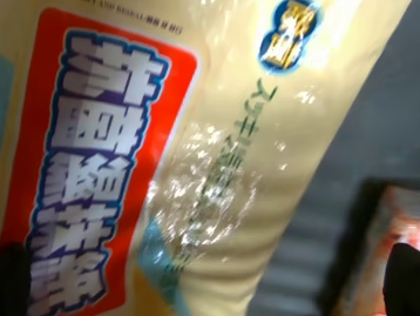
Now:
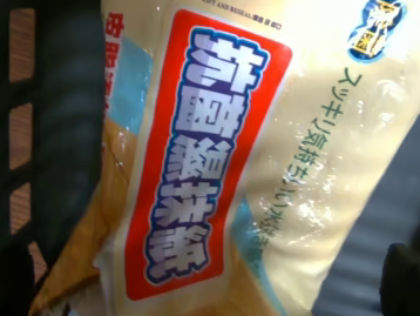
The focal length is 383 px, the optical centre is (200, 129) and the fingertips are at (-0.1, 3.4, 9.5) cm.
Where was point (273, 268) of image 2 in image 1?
[191, 293]
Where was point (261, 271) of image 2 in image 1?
[175, 298]
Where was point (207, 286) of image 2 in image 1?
out of view
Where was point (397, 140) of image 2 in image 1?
[318, 155]
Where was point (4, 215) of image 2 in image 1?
out of view
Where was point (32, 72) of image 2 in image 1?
out of view
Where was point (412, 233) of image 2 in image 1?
[338, 240]
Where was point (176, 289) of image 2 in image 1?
out of view
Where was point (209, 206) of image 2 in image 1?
[105, 229]
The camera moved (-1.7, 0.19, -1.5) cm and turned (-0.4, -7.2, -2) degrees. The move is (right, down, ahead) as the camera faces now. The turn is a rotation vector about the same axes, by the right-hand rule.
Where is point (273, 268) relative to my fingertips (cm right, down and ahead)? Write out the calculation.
In image 1: (191, 293)
Lens distortion: small
With the camera's turn undone = (191, 293) rotated by (0.4, 7.2, 2) degrees = (234, 291)
Parallax in x = 234 − 273 = -39 px
Pixels from centre = 234 − 200 = 34 px
Depth = (focal length × move right − pixels from centre × move ahead) ÷ parallax = (383 × (-1.7) − 34 × (-1.5)) ÷ (-39) = (-651.1 − (-51)) ÷ (-39) = -600.1 ÷ (-39) = 15.4 cm
Right of the camera = (x − centre x) × depth ÷ focal length = (273 − 200) × 15.4 ÷ 383 = 2.9 cm
Down from the camera = (y − centre y) × depth ÷ focal length = (268 − 129) × 15.4 ÷ 383 = 5.6 cm
From the fingertips = (right, down, depth) − fingertips = (2.9, 5.6, 15.4) − (-0.1, 3.4, 9.5) = (3.0, 2.2, 5.9) cm
Between the fingers? no
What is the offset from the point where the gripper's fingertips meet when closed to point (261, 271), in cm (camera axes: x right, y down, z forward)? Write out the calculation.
In image 1: (175, 298)
Lens distortion: small
With the camera's turn undone = (175, 298) rotated by (0.4, 7.2, 2) degrees = (217, 294)
Parallax in x = 217 − 261 = -44 px
Pixels from centre = 217 − 200 = 17 px
Depth = (focal length × move right − pixels from centre × move ahead) ÷ parallax = (383 × (-1.7) − 17 × (-1.5)) ÷ (-44) = (-651.1 − (-25.5)) ÷ (-44) = -625.6 ÷ (-44) = 14.2 cm
Right of the camera = (x − centre x) × depth ÷ focal length = (261 − 200) × 14.2 ÷ 383 = 2.3 cm
Down from the camera = (y − centre y) × depth ÷ focal length = (271 − 129) × 14.2 ÷ 383 = 5.3 cm
From the fingertips = (right, down, depth) − fingertips = (2.3, 5.3, 14.2) − (-0.1, 3.4, 9.5) = (2.4, 1.9, 4.7) cm
Between the fingers? no
